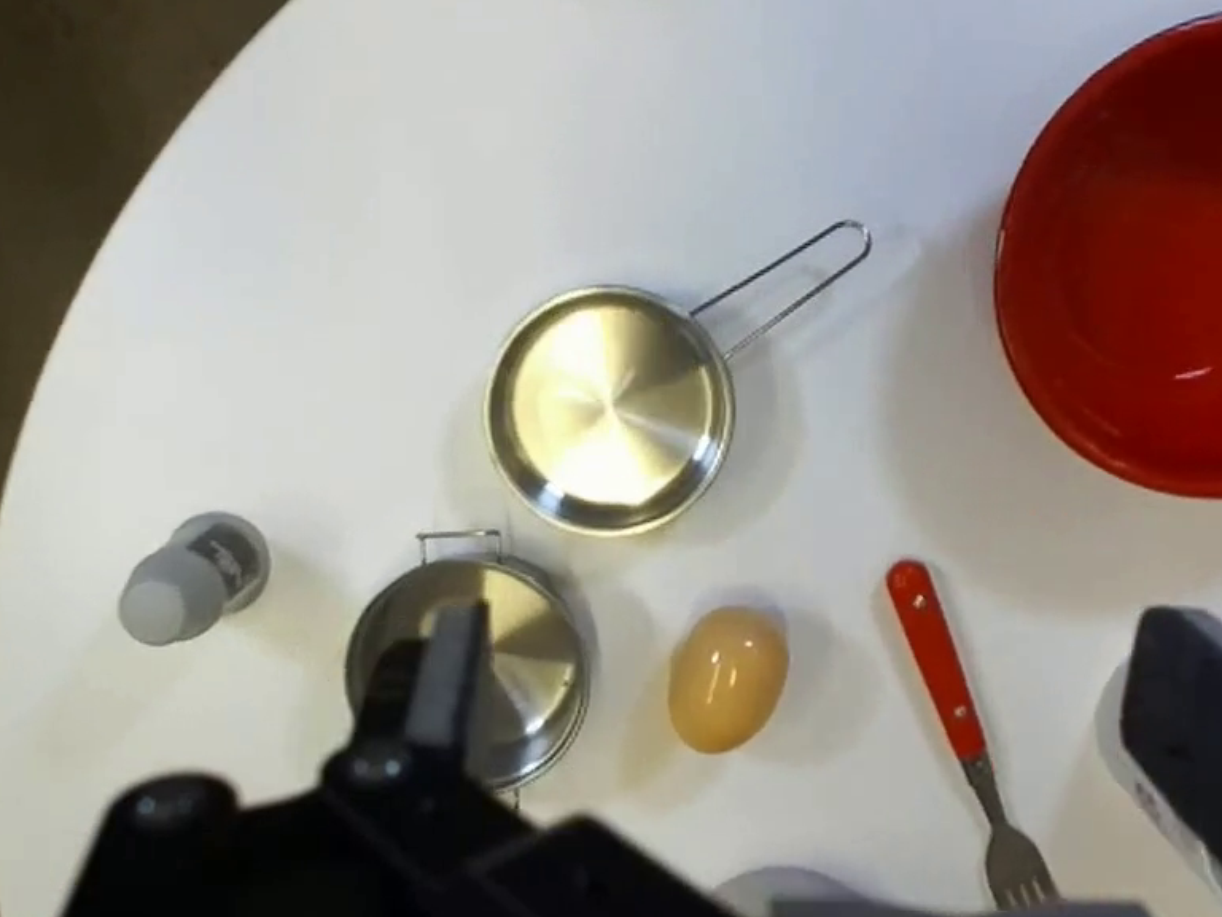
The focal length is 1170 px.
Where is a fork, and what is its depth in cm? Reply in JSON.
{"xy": [941, 675], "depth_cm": 49.2}
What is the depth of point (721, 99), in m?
0.46
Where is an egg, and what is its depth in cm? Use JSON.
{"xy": [729, 680], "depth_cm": 48.7}
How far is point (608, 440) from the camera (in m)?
0.49
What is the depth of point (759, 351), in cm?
48.3
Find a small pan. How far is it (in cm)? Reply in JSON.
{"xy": [608, 411], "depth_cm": 49.1}
